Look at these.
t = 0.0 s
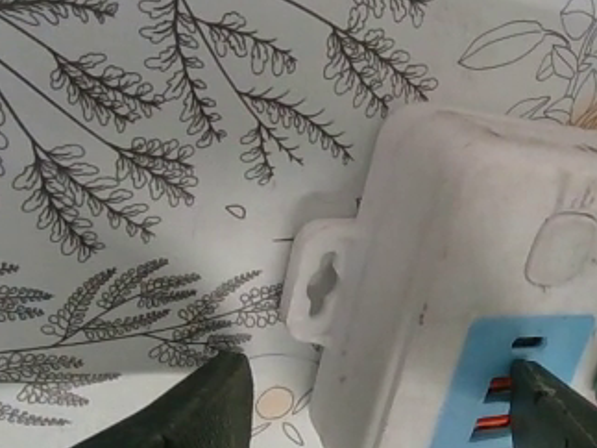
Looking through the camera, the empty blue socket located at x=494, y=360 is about 5.4 in away.
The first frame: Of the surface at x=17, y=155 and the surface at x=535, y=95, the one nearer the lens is the surface at x=17, y=155.
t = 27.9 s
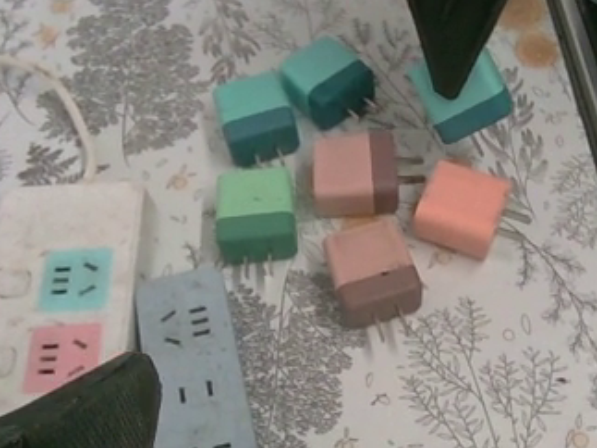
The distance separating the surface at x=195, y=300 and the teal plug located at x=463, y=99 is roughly 7.0 in.
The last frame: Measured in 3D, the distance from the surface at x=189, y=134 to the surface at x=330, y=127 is 3.4 in.
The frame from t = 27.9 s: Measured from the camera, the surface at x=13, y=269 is 14.9 in away.
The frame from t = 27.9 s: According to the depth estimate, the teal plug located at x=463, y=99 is 15.4 in from the camera.
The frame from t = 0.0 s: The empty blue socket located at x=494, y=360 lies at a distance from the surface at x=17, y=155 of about 3.7 in.
